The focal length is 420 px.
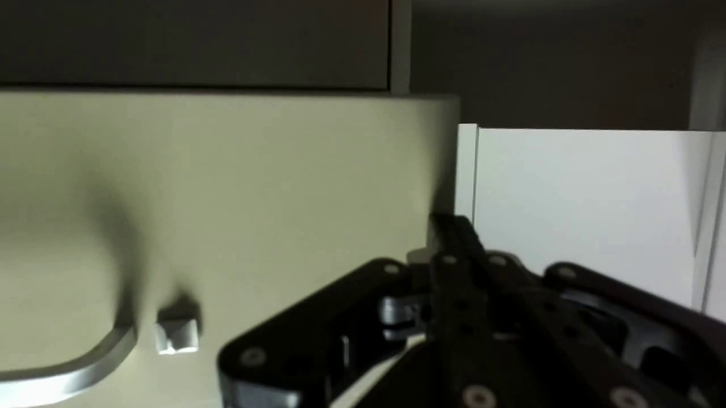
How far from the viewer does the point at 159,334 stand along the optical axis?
17.1 centimetres

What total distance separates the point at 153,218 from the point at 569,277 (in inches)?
5.85

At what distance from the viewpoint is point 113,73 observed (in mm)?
260

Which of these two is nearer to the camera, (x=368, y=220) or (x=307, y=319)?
(x=307, y=319)

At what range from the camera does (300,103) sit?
0.161m

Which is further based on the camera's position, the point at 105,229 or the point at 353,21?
the point at 353,21

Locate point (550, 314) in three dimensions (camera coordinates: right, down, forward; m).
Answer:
(0.042, 0.025, 0.094)

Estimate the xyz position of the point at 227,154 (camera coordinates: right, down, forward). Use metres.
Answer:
(-0.054, -0.020, 0.162)

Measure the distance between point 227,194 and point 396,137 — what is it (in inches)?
2.78

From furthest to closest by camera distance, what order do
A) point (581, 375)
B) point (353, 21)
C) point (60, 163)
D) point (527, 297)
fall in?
1. point (353, 21)
2. point (60, 163)
3. point (527, 297)
4. point (581, 375)

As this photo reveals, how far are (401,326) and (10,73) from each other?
27.9cm

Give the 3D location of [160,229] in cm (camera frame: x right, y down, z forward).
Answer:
(-8.1, 0.9, 16.5)

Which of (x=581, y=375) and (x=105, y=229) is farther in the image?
(x=105, y=229)

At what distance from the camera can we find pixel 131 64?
0.263 m

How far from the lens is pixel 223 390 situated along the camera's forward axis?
7.9cm

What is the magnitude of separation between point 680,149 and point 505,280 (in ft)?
2.390

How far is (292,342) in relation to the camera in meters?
0.090

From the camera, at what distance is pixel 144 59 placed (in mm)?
264

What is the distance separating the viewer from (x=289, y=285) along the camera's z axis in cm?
17.4

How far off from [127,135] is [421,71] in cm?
74.7

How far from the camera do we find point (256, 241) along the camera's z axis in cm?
17.0

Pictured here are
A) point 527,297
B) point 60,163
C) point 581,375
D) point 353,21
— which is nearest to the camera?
point 581,375

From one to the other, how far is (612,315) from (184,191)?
149mm
